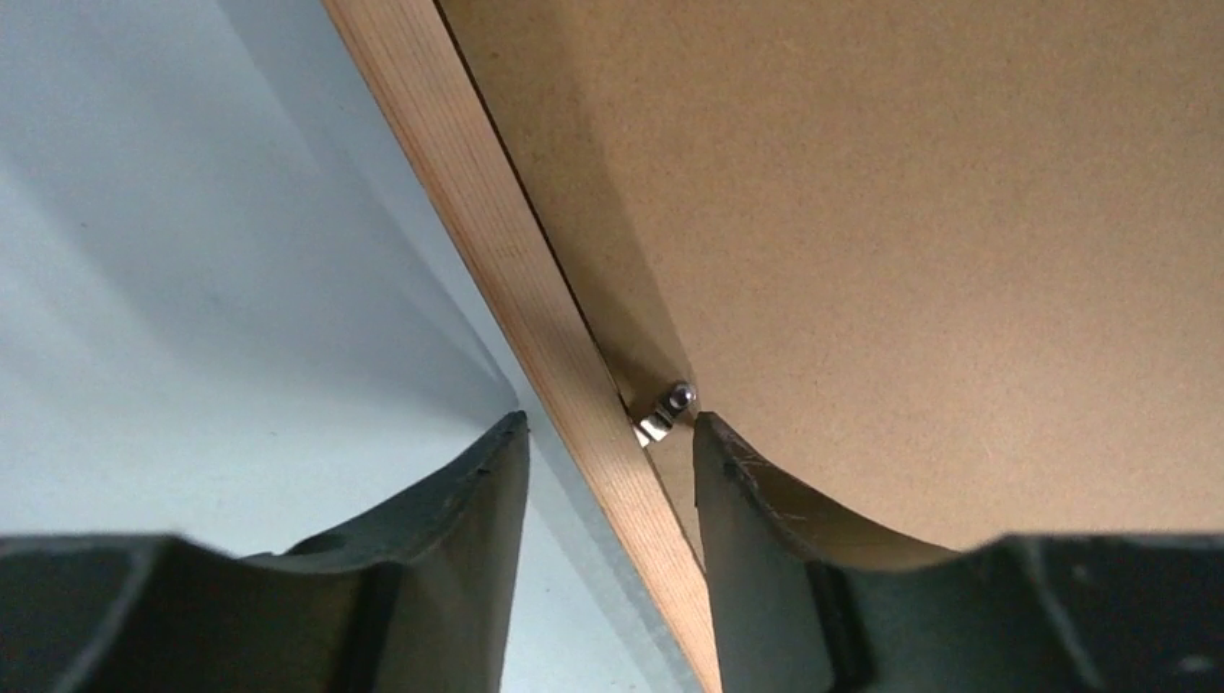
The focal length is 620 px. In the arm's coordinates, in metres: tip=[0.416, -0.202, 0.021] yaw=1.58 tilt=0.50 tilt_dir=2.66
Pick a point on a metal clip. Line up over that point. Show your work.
Metal clip: at (664, 412)
Going straight down, the gripper lands at: (605, 417)
Error right in the image ~ 0.015 m
Error up in the image ~ -0.002 m
Image right, in the arm's axes = (cos(yaw), sin(yaw)) = (cos(1.58), sin(1.58)) = (-0.009, 1.000)
Image up, in the arm's axes = (-sin(yaw), cos(yaw)) = (-1.000, -0.009)
Move = error right * image right + error up * image up = 0.015 * (-0.009, 1.000) + (-0.002) * (-1.000, -0.009) = (0.002, 0.015) m
Goal = tip + move = (0.416, -0.202) + (0.002, 0.015) = (0.418, -0.187) m
Distance to move = sqrt(0.002**2 + 0.015**2) = 0.015 m
Lined up to begin with (within 0.02 m)? 0.015 < 0.02, so yes
